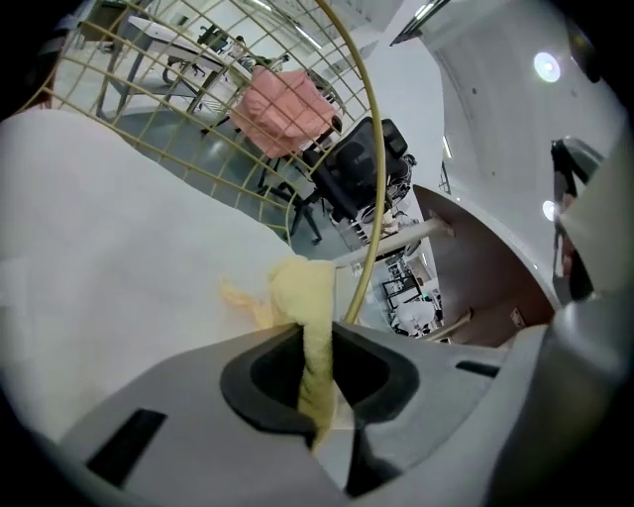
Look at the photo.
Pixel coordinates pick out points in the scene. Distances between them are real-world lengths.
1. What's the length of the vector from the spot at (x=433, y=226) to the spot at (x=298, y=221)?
854mm
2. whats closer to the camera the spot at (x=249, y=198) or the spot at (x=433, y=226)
the spot at (x=433, y=226)
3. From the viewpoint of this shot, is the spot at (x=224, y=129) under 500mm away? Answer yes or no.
no
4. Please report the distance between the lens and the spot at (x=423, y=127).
2213mm
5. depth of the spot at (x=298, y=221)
1043mm
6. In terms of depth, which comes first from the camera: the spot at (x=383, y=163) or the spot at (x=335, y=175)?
the spot at (x=383, y=163)
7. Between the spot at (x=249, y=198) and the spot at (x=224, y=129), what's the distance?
834mm
